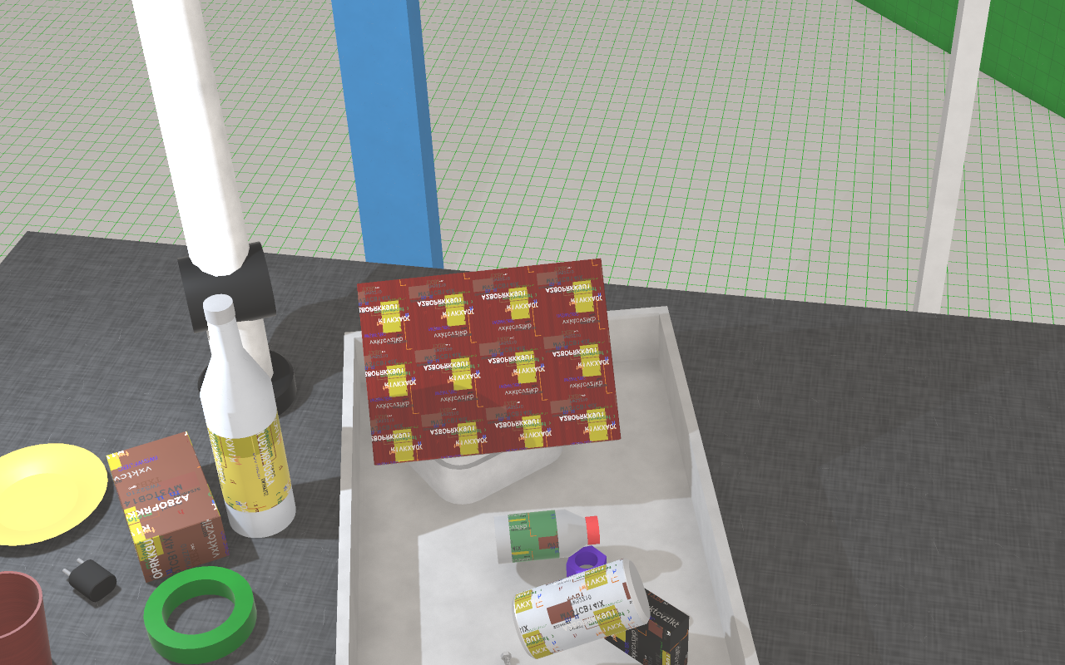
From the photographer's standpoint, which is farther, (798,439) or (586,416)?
(798,439)

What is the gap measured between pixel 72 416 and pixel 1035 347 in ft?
3.95

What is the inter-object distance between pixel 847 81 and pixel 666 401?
264.6 centimetres

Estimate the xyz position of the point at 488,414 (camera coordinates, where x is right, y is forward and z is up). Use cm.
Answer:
(-4.8, 163.7, -9.0)

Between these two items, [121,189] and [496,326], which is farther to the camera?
[121,189]

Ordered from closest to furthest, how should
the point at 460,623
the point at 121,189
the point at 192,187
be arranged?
the point at 460,623 < the point at 192,187 < the point at 121,189

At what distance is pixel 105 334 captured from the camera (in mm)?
1975

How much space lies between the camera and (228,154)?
5.511 ft

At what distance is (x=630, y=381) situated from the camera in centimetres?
185.2

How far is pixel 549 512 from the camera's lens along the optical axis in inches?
62.41

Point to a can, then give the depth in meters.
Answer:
(580,608), 1.421 meters

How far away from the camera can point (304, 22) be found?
15.311 ft

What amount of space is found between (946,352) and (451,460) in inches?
25.23

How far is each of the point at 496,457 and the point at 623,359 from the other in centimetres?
27.9

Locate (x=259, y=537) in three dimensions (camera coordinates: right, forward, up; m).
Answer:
(-0.305, 1.669, -0.229)

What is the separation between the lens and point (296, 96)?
429.6cm

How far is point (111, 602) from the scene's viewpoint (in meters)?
1.60

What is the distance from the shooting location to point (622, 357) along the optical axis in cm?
188.2

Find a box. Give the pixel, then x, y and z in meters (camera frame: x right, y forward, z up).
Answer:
(167, 506), at (-0.397, 1.626, -0.190)
